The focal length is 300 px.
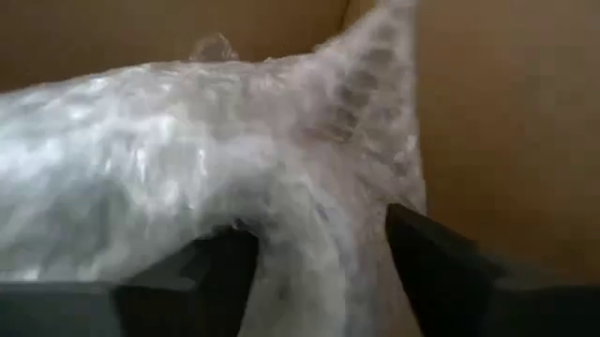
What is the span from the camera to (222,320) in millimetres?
68

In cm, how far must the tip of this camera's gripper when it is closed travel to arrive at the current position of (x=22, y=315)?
8.6

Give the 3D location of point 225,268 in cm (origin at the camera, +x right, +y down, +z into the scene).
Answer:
(-1.7, 2.2, 6.7)

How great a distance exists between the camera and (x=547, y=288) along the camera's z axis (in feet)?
0.157

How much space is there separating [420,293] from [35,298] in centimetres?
8.3

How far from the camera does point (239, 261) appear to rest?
7.7 cm

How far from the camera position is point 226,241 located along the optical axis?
0.243 ft

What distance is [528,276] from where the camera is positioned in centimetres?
6.0

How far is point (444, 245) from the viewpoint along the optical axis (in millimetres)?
75

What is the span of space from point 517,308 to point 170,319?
58 mm

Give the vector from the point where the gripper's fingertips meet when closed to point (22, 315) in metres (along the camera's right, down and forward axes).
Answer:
(-0.042, -0.002, -0.075)

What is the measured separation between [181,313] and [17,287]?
2.1cm

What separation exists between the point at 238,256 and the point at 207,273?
1.8 cm

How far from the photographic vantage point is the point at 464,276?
0.066 m

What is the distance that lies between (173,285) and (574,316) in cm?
6.3

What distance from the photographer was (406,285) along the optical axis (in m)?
0.092

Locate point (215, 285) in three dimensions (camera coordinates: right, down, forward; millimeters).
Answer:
(-17, 23, 62)

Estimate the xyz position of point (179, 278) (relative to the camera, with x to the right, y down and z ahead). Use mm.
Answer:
(-23, 20, 57)

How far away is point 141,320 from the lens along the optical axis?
37 mm

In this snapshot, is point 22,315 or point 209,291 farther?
point 209,291
